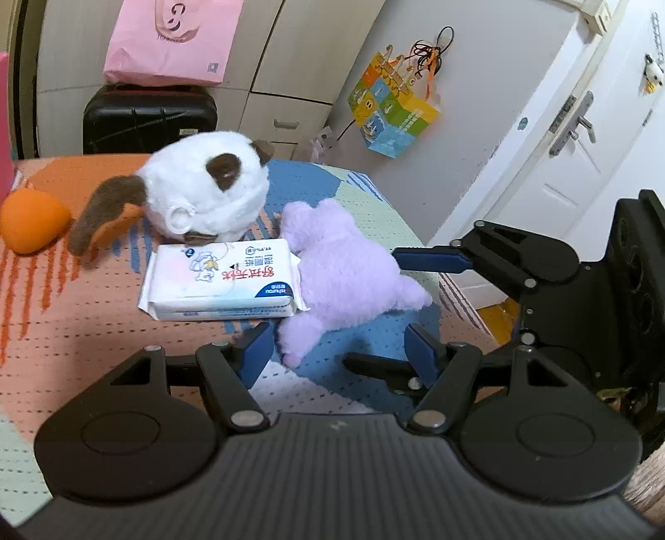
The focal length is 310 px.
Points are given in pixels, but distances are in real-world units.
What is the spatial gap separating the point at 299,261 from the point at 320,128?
3.568 feet

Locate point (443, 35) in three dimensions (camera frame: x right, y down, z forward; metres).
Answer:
(0.306, -0.635, 0.681)

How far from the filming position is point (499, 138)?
606 mm

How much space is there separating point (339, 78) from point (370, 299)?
1.065 m

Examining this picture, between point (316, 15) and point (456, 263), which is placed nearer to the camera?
point (456, 263)

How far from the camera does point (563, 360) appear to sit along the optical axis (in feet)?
0.393

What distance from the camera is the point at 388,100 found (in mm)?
732

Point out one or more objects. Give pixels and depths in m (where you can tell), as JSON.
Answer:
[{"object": "lilac plush toy", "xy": [344, 266], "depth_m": 0.185}, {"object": "orange plush", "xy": [30, 222]}, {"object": "patterned bedspread", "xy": [83, 299], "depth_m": 0.131}]

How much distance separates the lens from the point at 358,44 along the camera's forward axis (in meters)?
0.913

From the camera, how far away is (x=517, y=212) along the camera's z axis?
805 mm

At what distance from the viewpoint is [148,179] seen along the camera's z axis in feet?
0.464

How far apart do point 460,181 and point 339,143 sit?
0.539 meters

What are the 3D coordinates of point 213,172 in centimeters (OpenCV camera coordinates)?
(-6.3, -4.3, 14.7)

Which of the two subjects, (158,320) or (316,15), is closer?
(158,320)

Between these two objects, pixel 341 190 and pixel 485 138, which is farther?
pixel 485 138

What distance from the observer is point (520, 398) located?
0.060m

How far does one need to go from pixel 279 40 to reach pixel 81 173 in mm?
846

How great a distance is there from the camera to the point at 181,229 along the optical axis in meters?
0.148
